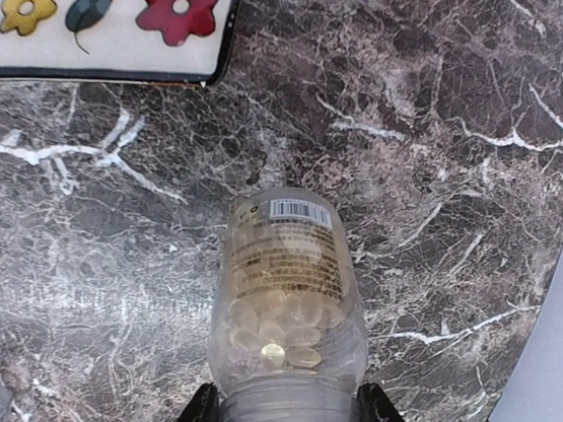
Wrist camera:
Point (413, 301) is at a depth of 9.2 inches.
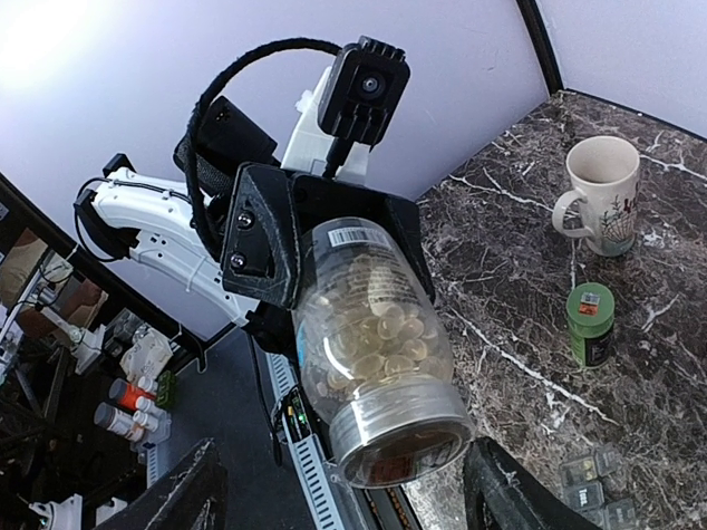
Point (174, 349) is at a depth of 33.5 inches.
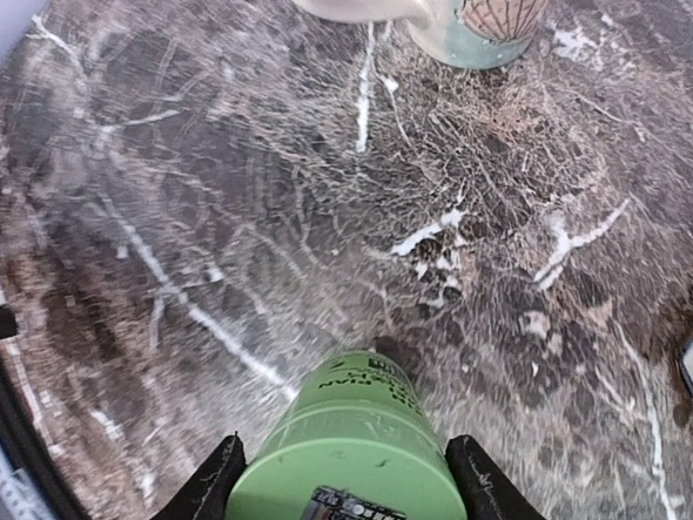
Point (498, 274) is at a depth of 7.3 inches.
